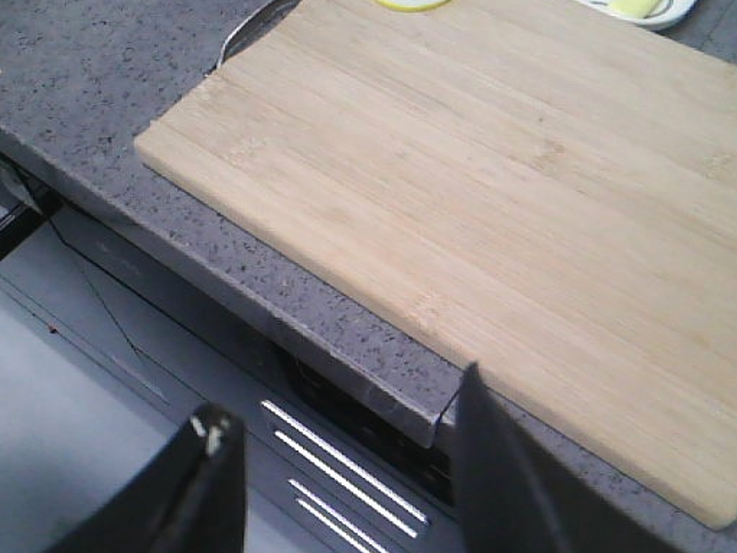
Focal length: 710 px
Measured in 3D, the distance from pixel [55, 504] to pixel [292, 348] is 0.931 m.
As for pixel [55, 504] and pixel [292, 348], the farther away is pixel [55, 504].
From the viewpoint of this photo, pixel [234, 179] is 0.364 m away.
